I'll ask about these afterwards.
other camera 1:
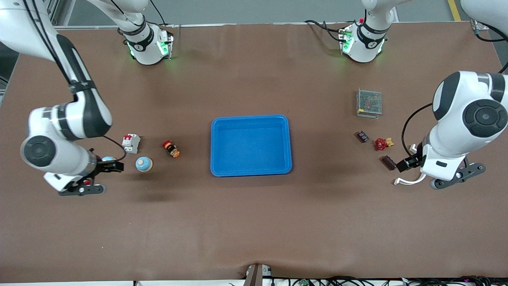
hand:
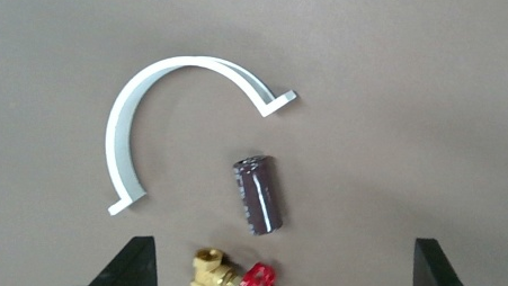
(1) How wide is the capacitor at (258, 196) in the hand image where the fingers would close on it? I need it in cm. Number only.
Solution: 2.9
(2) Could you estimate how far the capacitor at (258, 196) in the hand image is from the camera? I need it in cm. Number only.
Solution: 36.5
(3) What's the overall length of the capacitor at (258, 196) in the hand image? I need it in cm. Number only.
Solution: 6.4
